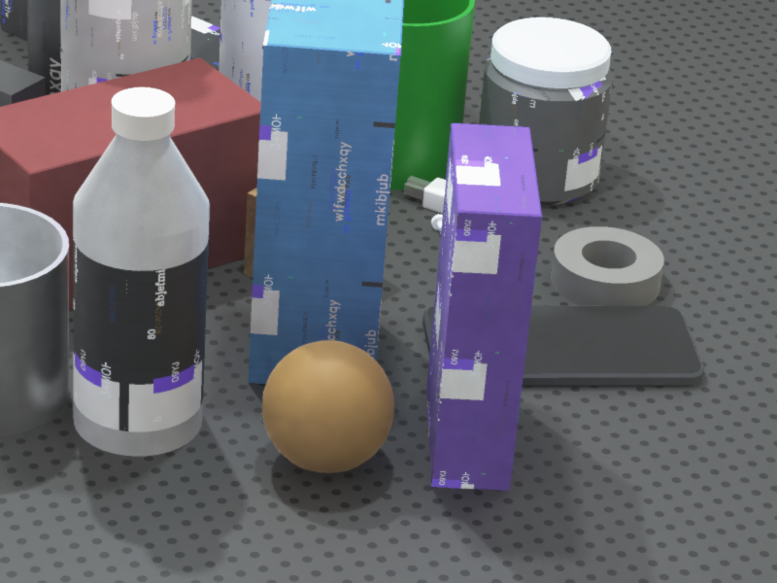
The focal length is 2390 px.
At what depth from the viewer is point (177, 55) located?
4.552ft

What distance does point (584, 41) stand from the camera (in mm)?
1443

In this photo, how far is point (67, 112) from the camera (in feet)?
4.332

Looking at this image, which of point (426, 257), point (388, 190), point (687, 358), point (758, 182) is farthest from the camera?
point (758, 182)

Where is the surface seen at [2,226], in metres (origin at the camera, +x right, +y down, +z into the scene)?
(-0.201, -0.034, 1.243)

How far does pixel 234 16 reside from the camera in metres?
1.427

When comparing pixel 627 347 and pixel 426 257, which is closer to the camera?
pixel 627 347

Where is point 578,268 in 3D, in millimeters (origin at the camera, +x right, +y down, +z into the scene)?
(108, -13, 1361)

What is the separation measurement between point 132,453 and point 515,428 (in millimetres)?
195

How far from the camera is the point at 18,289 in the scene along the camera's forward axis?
117.5 centimetres

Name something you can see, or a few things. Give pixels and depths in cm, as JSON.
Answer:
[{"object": "jar", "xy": [552, 99], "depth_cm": 141.7}, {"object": "ball", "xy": [327, 406], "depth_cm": 116.7}]

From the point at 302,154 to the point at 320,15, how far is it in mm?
71

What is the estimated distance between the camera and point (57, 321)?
120.8 cm

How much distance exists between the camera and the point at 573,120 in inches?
56.14

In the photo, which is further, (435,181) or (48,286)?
(435,181)

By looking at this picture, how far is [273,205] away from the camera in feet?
3.986

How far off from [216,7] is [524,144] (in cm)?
53.8

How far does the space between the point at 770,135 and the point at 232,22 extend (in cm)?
37.2
